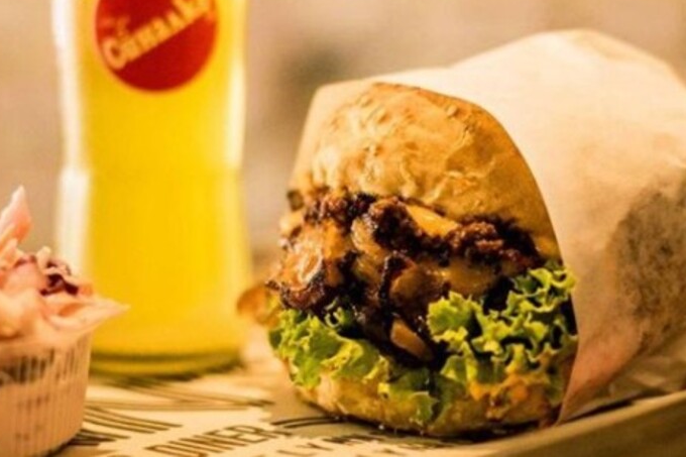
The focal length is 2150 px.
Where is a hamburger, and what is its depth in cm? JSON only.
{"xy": [506, 238], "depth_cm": 67.7}
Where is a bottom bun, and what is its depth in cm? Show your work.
Location: (443, 421)
Endpoints: (300, 394), (556, 417)
Size in the image = sqrt((556 - 300)^2 + (417 - 394)^2) = 257 px
Actual size ≈ 8.0 cm
Distance = focal length * actual size / size in the image = 2150 * 8.0 / 257 = 66.9 cm
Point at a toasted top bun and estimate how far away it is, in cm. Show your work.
Location: (426, 158)
Endpoints: (307, 132), (539, 191)
Size in the image = sqrt((539 - 307)^2 + (191 - 132)^2) = 239 px
Actual size ≈ 7.7 cm
Distance = focal length * actual size / size in the image = 2150 * 7.7 / 239 = 69.3 cm
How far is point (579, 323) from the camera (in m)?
0.670
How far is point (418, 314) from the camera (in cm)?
66.4
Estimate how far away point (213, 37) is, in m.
0.803
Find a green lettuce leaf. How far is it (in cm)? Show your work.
Location: (463, 339)
Endpoints: (281, 357), (575, 336)
Size in the image = sqrt((575 - 281)^2 + (357 - 336)^2) = 295 px
Actual size ≈ 9.0 cm
Distance = focal length * actual size / size in the image = 2150 * 9.0 / 295 = 65.6 cm
